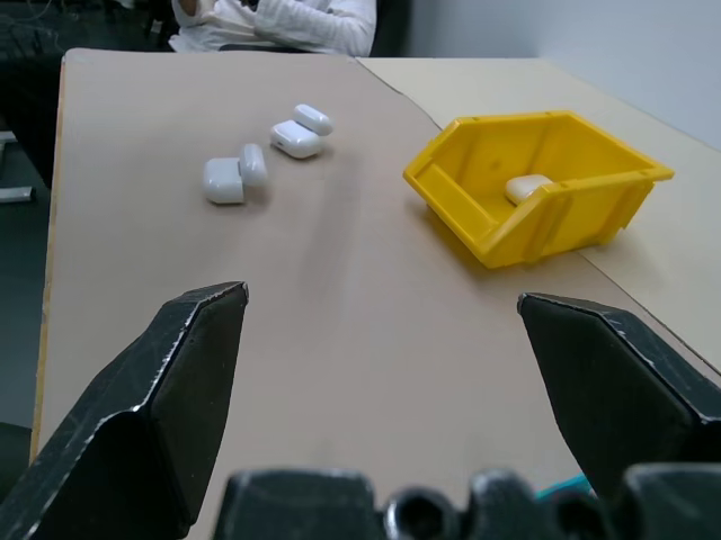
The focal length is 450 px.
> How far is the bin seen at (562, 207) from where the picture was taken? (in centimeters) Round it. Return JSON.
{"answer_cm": 31}
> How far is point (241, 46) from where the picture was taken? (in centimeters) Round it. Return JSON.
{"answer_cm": 102}
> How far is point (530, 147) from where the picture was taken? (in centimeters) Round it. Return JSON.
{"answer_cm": 42}
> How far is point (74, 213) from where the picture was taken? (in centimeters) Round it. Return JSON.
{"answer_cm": 32}
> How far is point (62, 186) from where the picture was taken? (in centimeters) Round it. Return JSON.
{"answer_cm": 34}
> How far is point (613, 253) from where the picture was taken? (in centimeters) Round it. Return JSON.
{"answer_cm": 37}
